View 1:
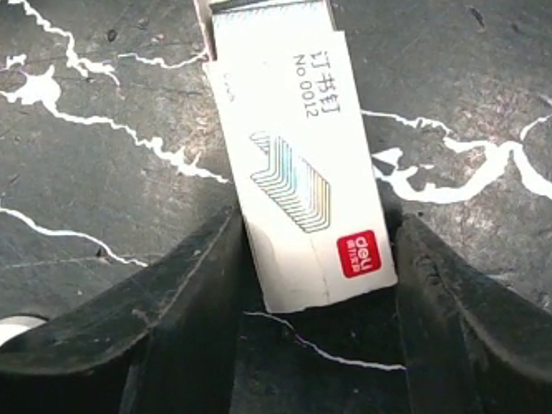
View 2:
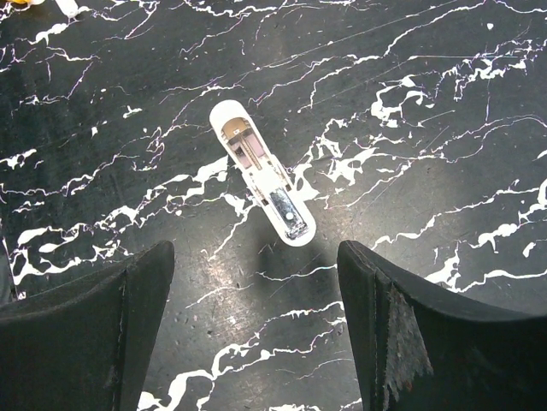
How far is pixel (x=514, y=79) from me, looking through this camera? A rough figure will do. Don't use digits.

Two hundred forty-four millimetres

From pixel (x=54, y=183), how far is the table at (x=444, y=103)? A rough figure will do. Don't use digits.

Three hundred ten millimetres

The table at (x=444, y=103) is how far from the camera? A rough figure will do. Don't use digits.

Two hundred forty-seven millimetres

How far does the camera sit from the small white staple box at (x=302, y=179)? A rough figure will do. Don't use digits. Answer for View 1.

One hundred thirty-seven millimetres

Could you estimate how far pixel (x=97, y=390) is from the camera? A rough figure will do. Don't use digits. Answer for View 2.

Eighty-two millimetres

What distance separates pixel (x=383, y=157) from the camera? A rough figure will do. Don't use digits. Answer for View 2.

Two hundred forty-eight millimetres

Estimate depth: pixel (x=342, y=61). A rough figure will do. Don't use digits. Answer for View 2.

Two hundred fifty-seven millimetres

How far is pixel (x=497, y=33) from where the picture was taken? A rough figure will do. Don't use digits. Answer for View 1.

One hundred forty-six millimetres

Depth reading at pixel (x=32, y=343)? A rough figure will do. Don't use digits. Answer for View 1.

Seventy-seven millimetres

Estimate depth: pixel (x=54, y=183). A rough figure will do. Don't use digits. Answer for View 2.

Two hundred sixty-nine millimetres

